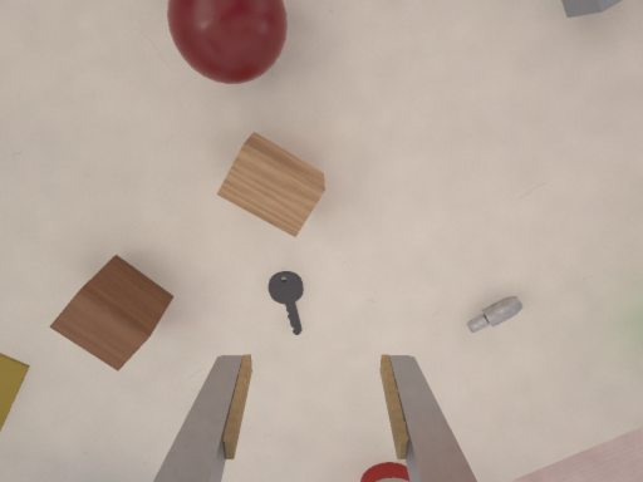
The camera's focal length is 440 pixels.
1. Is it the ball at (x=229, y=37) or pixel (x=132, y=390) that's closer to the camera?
In the depth comparison of the ball at (x=229, y=37) and pixel (x=132, y=390), the closer one is the ball at (x=229, y=37).
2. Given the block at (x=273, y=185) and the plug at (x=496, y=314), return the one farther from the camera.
Ranking the block at (x=273, y=185) and the plug at (x=496, y=314) by depth, the farther comes out as the plug.
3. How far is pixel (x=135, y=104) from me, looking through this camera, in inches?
The camera sees pixel (x=135, y=104) at a depth of 10.1 inches.
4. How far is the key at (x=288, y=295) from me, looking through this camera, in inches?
The key at (x=288, y=295) appears at a camera distance of 11.9 inches.
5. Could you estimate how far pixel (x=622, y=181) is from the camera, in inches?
The estimated depth of pixel (x=622, y=181) from the camera is 10.9 inches.
